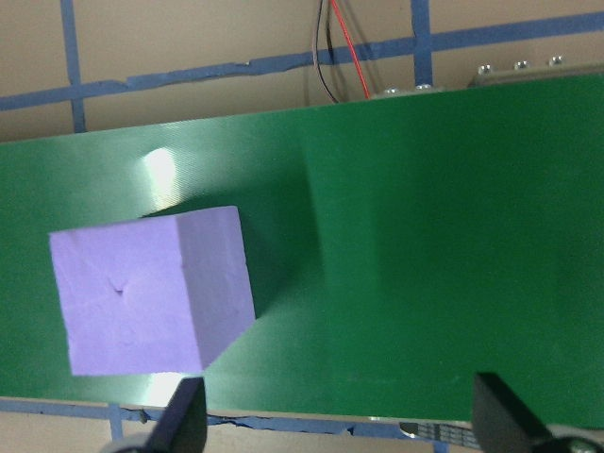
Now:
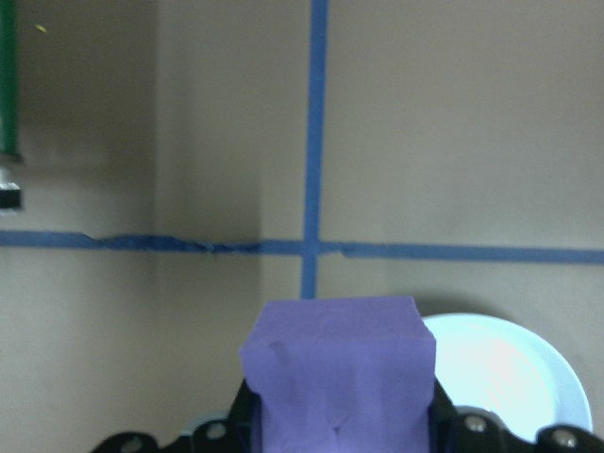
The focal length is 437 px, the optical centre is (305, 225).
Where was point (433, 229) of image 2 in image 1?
out of view
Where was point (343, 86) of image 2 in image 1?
out of view
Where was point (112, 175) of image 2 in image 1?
out of view
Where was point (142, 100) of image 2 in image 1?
out of view
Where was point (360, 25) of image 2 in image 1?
out of view
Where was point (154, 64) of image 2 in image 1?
out of view
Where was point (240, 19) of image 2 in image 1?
out of view
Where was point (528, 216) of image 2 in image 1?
out of view
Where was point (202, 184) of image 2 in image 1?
out of view
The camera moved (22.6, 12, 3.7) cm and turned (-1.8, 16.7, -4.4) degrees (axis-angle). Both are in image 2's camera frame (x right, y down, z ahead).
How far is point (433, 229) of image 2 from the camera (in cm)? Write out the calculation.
Match in image 1: out of view, so can't triangulate
Estimated depth ≈ 27.3 cm
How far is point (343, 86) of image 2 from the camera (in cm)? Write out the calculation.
Match in image 1: out of view, so can't triangulate
Estimated depth ≈ 25.8 cm
